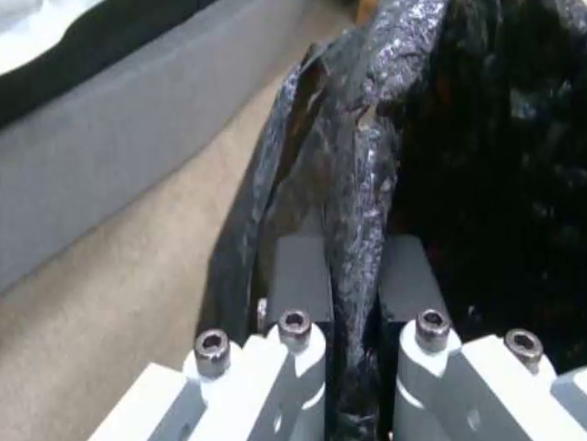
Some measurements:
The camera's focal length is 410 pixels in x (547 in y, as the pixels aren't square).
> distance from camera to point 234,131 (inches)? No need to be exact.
33 inches
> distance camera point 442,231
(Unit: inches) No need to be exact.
8 inches
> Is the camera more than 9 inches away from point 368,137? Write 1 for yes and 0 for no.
0
